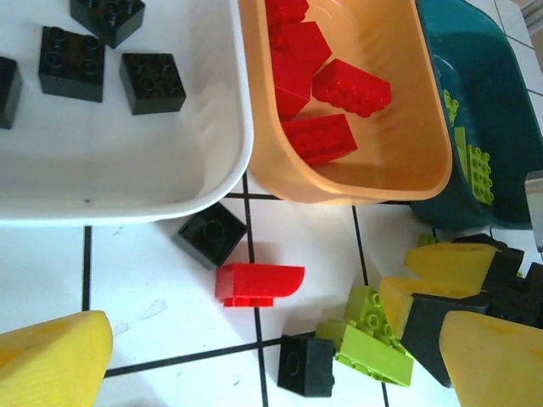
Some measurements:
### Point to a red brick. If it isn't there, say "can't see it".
(x=259, y=284)

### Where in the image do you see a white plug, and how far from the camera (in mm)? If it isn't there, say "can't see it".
can't see it

